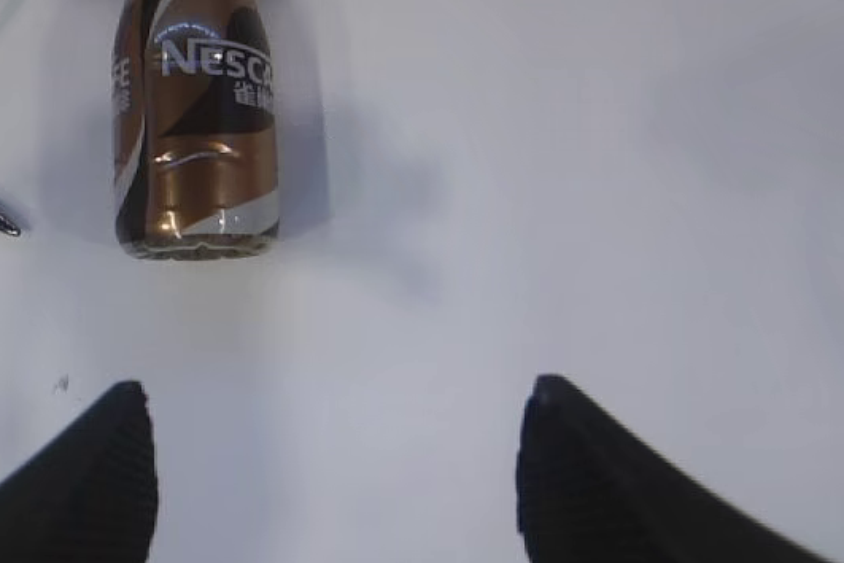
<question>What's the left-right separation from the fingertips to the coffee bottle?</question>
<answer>0.043 m to the left</answer>
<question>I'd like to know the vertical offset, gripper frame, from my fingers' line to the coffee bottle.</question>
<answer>0.020 m up</answer>
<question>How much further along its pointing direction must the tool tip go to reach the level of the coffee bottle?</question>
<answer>0.161 m</answer>
